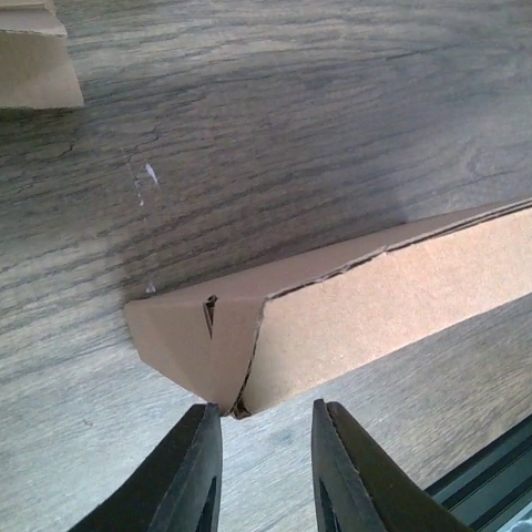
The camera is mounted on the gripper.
Query: In the direction the gripper is pointing, how far off is the box at column 258, row 335? Give it in centimeters. Use a full sentence.
Result: Counting only the direction the gripper points, the box at column 258, row 335 is ahead of the jaw tips by 1.6 cm.
Query: sideways + vertical offset from gripper axis to the box at column 258, row 335
Give it in centimeters. Use a full sentence.
Result: Getting the TCP in line with the box at column 258, row 335 takes 0.2 cm left and 1.4 cm up.
